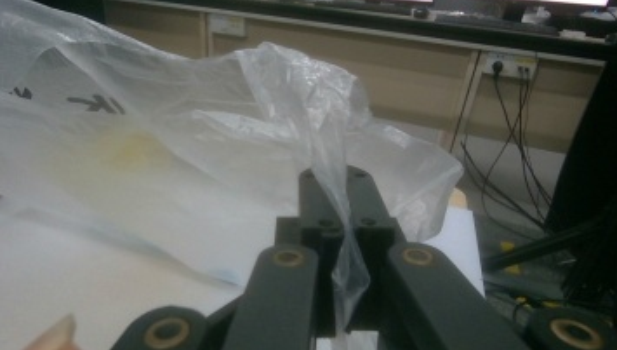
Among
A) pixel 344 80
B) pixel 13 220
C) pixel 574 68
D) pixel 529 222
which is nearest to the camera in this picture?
pixel 344 80

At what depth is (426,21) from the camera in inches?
47.42

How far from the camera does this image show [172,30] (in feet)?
5.833

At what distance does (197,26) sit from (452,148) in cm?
129.1

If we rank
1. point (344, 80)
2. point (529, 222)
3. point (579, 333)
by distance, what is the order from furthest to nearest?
1. point (529, 222)
2. point (344, 80)
3. point (579, 333)

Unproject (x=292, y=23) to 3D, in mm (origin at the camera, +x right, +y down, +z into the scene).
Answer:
(-67, -647, 1606)

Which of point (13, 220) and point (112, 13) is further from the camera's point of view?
point (112, 13)

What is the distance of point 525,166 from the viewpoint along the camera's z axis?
158.5cm

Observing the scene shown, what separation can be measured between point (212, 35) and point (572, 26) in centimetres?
152.1

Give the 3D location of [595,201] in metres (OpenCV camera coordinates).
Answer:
(0.891, 0.081, 1.192)

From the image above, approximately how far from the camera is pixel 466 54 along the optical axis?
1.493 m

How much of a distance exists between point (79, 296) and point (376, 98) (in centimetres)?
153.6

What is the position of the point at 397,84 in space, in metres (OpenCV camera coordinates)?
(0.381, -0.390, 1.636)

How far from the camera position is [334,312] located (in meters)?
0.079

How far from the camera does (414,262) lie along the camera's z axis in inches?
2.75

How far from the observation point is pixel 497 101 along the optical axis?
152.0cm

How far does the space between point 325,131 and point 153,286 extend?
0.927ft

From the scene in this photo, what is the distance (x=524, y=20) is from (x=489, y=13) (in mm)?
149

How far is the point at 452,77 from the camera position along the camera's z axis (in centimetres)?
155.5

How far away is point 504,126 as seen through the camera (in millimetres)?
1551

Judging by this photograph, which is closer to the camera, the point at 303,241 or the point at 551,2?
the point at 303,241

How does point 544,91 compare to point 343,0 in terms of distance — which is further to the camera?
point 343,0
